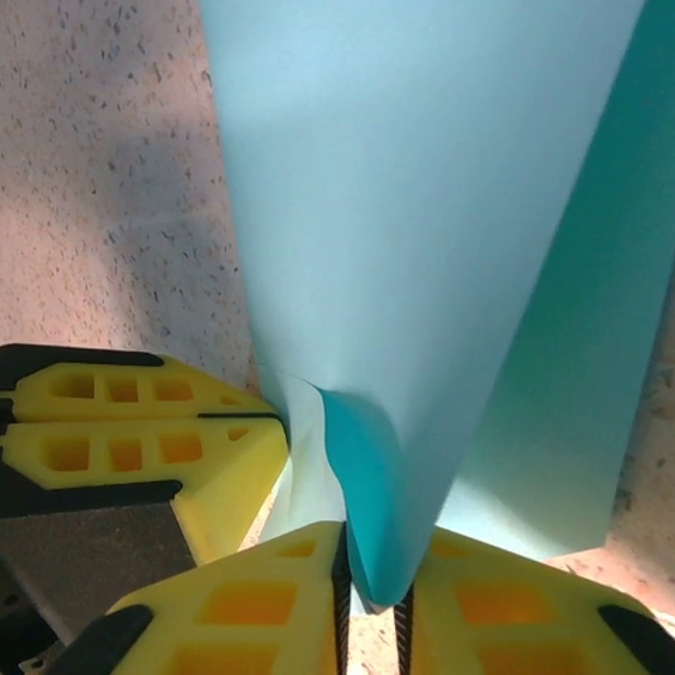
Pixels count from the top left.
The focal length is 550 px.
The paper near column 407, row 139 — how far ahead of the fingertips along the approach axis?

3.0 centimetres

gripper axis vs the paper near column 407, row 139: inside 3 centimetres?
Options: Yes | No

No

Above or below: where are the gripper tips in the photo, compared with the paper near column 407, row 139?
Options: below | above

below

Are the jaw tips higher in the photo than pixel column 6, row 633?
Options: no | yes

yes

